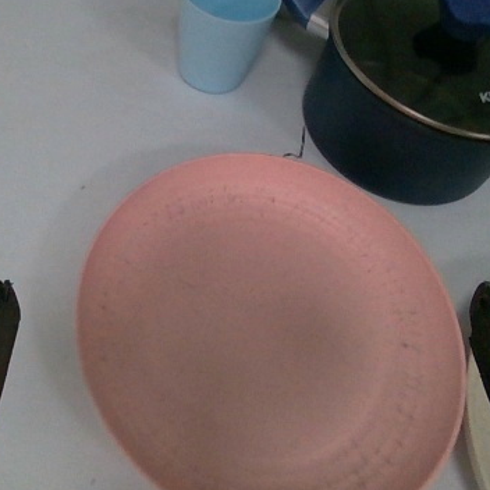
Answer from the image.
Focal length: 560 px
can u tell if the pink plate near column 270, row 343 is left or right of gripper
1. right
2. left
1
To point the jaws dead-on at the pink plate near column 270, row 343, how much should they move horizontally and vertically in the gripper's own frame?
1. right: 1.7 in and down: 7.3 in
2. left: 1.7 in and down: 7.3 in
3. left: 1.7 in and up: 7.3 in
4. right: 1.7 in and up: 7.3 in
1
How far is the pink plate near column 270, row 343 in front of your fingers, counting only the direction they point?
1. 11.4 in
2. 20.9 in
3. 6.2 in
3
